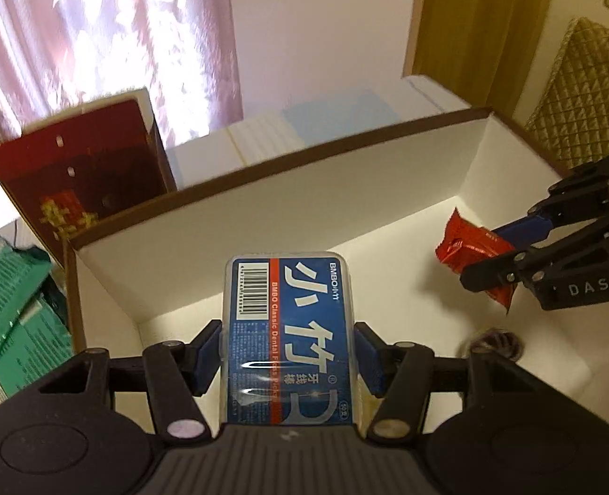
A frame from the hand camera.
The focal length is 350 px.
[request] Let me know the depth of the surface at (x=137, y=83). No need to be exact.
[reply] 104 cm.
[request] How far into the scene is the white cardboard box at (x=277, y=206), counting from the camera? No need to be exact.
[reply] 23 cm.
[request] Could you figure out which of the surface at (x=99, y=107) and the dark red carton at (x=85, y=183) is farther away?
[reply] The dark red carton at (x=85, y=183).
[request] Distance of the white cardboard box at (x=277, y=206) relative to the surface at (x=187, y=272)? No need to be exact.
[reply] 8 cm.
